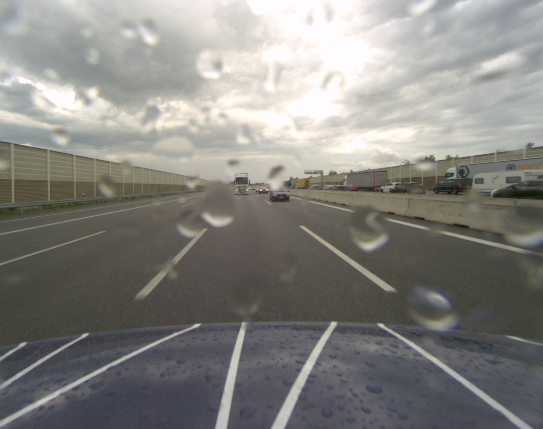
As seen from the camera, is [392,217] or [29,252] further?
[392,217]

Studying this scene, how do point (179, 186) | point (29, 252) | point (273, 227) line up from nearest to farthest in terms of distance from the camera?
point (29, 252) < point (273, 227) < point (179, 186)

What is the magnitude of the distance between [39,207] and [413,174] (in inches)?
2624

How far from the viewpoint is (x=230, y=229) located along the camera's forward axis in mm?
10000

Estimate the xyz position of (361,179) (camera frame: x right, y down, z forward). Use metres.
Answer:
(18.99, -7.81, 59.01)

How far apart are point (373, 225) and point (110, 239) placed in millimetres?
9468

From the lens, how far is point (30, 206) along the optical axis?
19.5 meters

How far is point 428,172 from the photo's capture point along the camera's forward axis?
5738cm

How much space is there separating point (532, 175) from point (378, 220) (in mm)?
22723

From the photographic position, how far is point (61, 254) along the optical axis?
21.6 feet

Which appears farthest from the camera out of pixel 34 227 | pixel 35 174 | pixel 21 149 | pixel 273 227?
pixel 35 174

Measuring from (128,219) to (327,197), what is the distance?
51.8ft

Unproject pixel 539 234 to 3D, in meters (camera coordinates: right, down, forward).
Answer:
(6.24, 0.43, 7.02)

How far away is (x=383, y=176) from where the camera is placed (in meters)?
52.5

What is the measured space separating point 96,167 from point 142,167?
15.8 metres

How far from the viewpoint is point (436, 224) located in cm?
1016

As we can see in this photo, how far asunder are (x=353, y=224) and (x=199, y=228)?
6131 mm

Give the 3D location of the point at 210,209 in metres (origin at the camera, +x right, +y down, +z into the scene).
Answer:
(-4.53, -0.40, 18.85)

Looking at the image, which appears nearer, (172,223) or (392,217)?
(172,223)

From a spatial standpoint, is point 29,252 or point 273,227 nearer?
point 29,252

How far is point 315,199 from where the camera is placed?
1069 inches

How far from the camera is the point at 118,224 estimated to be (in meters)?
11.8

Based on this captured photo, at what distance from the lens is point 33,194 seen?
21.8m
